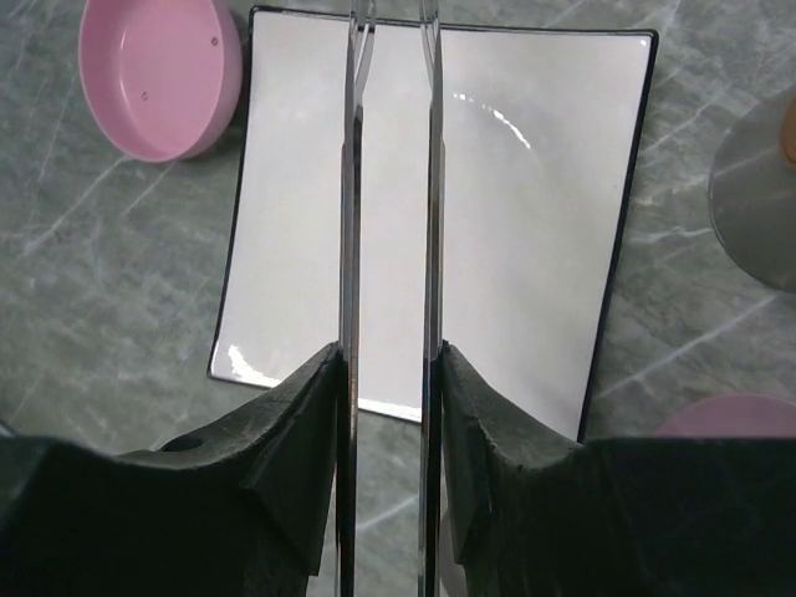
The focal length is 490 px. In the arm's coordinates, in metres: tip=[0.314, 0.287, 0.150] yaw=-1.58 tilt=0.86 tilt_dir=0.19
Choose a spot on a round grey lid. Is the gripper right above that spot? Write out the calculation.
Round grey lid: at (761, 210)
Where the gripper would land: (451, 321)
Error right in the image ~ 0.137 m
Error up in the image ~ 0.051 m
Image right, in the arm's axes = (cos(yaw), sin(yaw)) = (cos(-1.58), sin(-1.58)) = (-0.009, -1.000)
Image up, in the arm's axes = (-sin(yaw), cos(yaw)) = (1.000, -0.009)
Move = error right * image right + error up * image up = 0.137 * (-0.009, -1.000) + 0.051 * (1.000, -0.009) = (0.050, -0.137) m
New position = tip + move = (0.314, 0.287) + (0.050, -0.137) = (0.364, 0.150) m
Distance to move = sqrt(0.050**2 + (-0.137)**2) = 0.146 m
Lined up (within 0.02 m)? 0.146 >= 0.02, so no
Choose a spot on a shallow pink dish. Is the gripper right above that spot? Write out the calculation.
Shallow pink dish: at (154, 75)
Where the gripper would land: (451, 321)
Error right in the image ~ -0.187 m
Error up in the image ~ 0.152 m
Image right, in the arm's axes = (cos(yaw), sin(yaw)) = (cos(-1.58), sin(-1.58)) = (-0.009, -1.000)
Image up, in the arm's axes = (-sin(yaw), cos(yaw)) = (1.000, -0.009)
Move = error right * image right + error up * image up = -0.187 * (-0.009, -1.000) + 0.152 * (1.000, -0.009) = (0.154, 0.186) m
New position = tip + move = (0.314, 0.287) + (0.154, 0.186) = (0.468, 0.473) m
Distance to move = sqrt(0.154**2 + 0.186**2) = 0.241 m
Lined up (within 0.02 m)? 0.241 >= 0.02, so no
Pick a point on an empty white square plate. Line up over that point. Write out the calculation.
Empty white square plate: at (529, 224)
Where the gripper would land: (451, 321)
Error right in the image ~ 0.042 m
Error up in the image ~ 0.051 m
Image right, in the arm's axes = (cos(yaw), sin(yaw)) = (cos(-1.58), sin(-1.58)) = (-0.009, -1.000)
Image up, in the arm's axes = (-sin(yaw), cos(yaw)) = (1.000, -0.009)
Move = error right * image right + error up * image up = 0.042 * (-0.009, -1.000) + 0.051 * (1.000, -0.009) = (0.051, -0.042) m
New position = tip + move = (0.314, 0.287) + (0.051, -0.042) = (0.365, 0.245) m
Distance to move = sqrt(0.051**2 + (-0.042)**2) = 0.066 m
Lined up already (within 0.02 m)? 0.066 >= 0.02, so no
